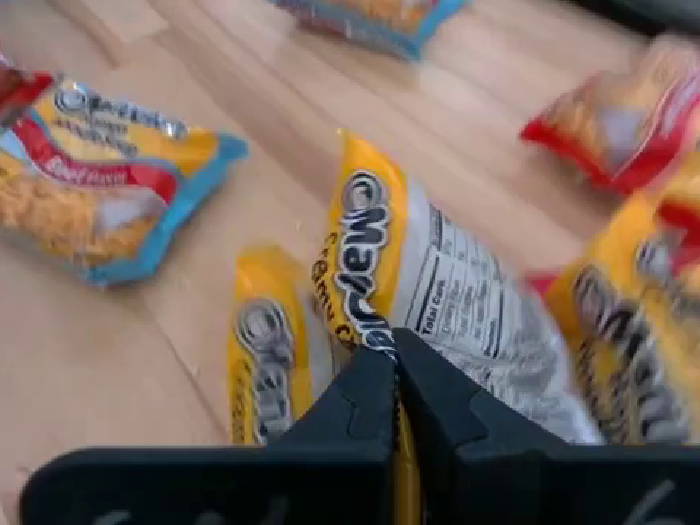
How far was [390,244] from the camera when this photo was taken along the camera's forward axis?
0.12 metres

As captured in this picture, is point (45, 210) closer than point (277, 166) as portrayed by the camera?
Yes

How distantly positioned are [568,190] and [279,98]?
20.2 cm

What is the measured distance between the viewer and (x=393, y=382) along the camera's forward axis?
0.256ft

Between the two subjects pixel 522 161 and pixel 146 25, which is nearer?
pixel 522 161

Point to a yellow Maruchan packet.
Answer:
(461, 315)

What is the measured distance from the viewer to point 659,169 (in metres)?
0.24

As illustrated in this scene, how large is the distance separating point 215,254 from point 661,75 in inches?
10.75

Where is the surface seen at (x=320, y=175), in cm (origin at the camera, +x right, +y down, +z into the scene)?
(-1.8, -5.3, 29.2)

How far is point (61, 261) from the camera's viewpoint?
0.24 meters

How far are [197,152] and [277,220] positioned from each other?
0.193 feet

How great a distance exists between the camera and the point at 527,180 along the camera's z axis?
279 mm

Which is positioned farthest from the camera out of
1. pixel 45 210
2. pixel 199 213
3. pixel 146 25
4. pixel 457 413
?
pixel 146 25

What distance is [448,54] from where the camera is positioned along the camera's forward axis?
35.2 cm

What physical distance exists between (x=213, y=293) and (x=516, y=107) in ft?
0.75

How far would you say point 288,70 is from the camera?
0.35m

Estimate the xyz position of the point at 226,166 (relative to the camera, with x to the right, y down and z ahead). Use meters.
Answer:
(-0.078, -0.060, 0.300)

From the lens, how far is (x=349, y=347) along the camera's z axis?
3.97 inches
